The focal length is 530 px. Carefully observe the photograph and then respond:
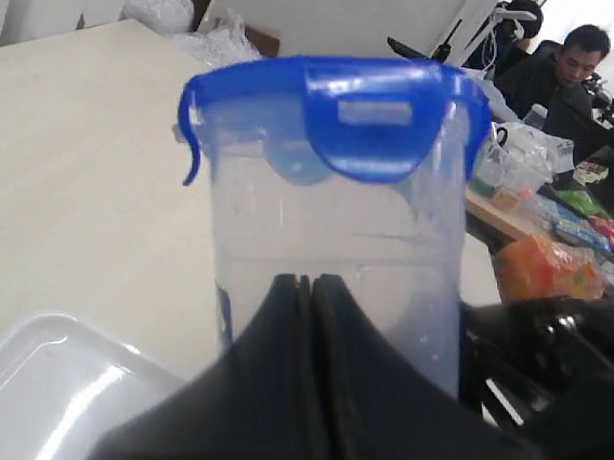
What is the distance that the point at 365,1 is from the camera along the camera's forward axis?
84.62 inches

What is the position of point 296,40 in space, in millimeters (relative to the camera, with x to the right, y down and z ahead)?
(-47, -825, 2281)

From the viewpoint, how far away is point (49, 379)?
33.6 centimetres

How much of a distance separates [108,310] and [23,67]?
0.34 metres

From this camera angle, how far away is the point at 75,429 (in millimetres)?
323

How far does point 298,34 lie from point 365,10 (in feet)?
1.00

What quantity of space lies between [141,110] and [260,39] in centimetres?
176.5

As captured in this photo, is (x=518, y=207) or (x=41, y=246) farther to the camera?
(x=518, y=207)

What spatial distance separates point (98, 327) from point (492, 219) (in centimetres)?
87.0

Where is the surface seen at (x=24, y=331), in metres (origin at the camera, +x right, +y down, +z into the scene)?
(-0.179, 0.064, 0.349)

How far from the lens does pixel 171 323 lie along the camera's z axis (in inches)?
16.39

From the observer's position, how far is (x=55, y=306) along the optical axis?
0.38 metres

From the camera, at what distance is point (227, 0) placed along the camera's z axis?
7.622ft

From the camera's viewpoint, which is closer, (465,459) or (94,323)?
(465,459)

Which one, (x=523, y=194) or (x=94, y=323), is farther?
(x=523, y=194)

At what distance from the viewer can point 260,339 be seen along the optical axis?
0.09 m

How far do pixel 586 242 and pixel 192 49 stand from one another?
3.234 feet

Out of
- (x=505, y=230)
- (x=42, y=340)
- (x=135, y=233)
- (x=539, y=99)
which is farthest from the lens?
(x=539, y=99)

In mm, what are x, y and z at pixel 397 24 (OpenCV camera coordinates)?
(373, -844, 2142)

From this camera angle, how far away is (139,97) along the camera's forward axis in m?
0.66

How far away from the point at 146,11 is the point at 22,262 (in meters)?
1.17

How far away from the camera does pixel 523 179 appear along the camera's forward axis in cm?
117.4

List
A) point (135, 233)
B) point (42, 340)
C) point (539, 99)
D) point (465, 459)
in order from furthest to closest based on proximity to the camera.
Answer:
point (539, 99), point (135, 233), point (42, 340), point (465, 459)
